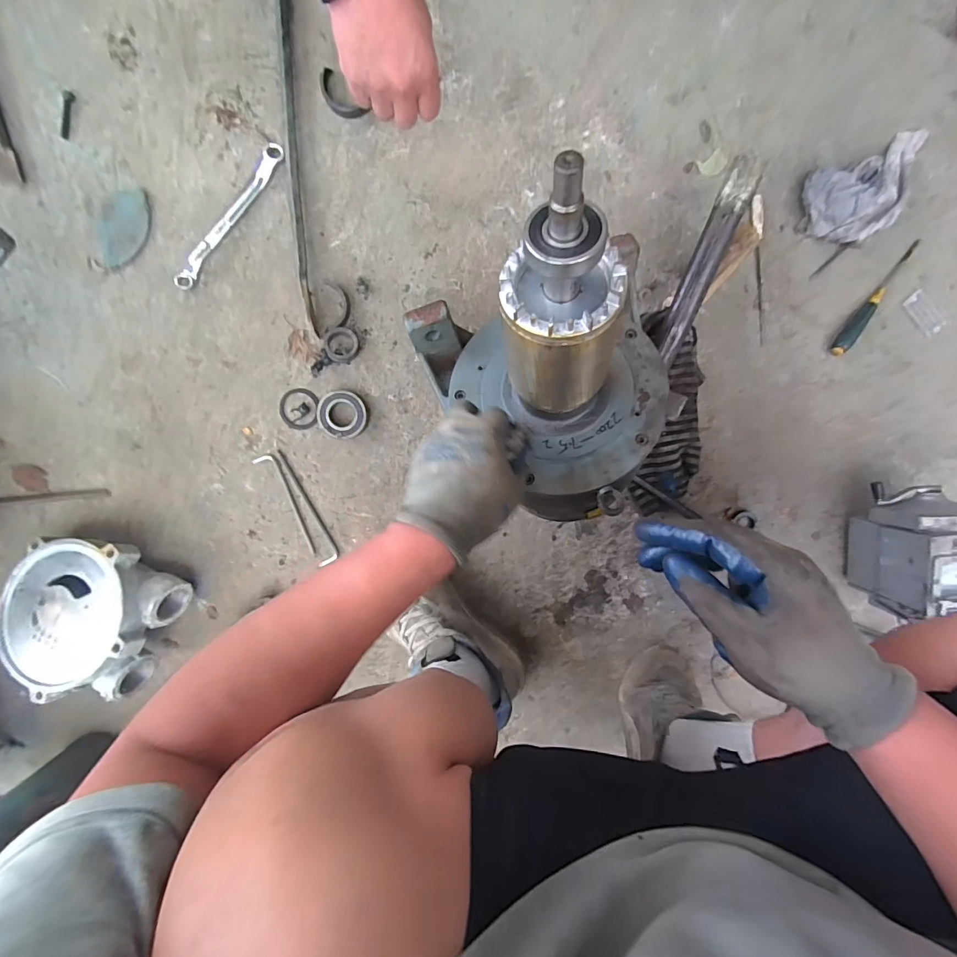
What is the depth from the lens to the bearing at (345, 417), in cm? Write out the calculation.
Edges: (316, 414), (369, 414)
True span across the view ~ 7.6 cm
Span in pixels = 369 - 316 = 53 px
Focal length ~ 440 px
Distance from the camera = focal length * true span / span in pixels = 440 * 7.6 / 53 = 63.1 cm
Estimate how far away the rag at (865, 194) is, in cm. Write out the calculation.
Edges: (801, 192), (929, 135)
True span across the view ~ 18.7 cm
Span in pixels = sqrt((929 - 801)**2 + (192 - 135)**2) = 140 px
Distance from the camera = focal length * true span / span in pixels = 440 * 18.7 / 140 = 58.8 cm
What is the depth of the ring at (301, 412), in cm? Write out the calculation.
Edges: (298, 387), (298, 430)
True span across the view ~ 6.3 cm
Span in pixels = 430 - 387 = 43 px
Distance from the camera = focal length * true span / span in pixels = 440 * 6.3 / 43 = 64.5 cm
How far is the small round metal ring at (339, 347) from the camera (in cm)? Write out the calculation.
Edges: (322, 345), (361, 345)
True span across the view ~ 5.4 cm
Span in pixels = 361 - 322 = 39 px
Distance from the camera = focal length * true span / span in pixels = 440 * 5.4 / 39 = 60.9 cm
